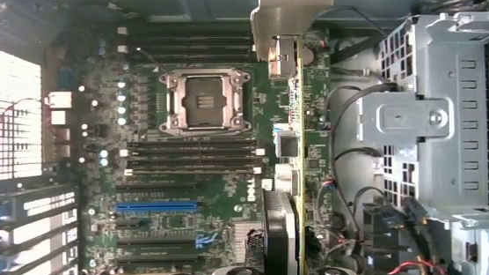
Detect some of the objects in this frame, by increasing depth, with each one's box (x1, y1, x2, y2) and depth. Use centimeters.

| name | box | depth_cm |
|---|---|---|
| black cable | [418, 225, 440, 264] | 31.1 |
| black cable | [328, 84, 398, 237] | 33.2 |
| black cable | [316, 184, 331, 210] | 39.6 |
| black cable | [334, 146, 383, 160] | 40.5 |
| black cable | [330, 35, 383, 64] | 41.1 |
| black cable | [331, 67, 388, 83] | 41.1 |

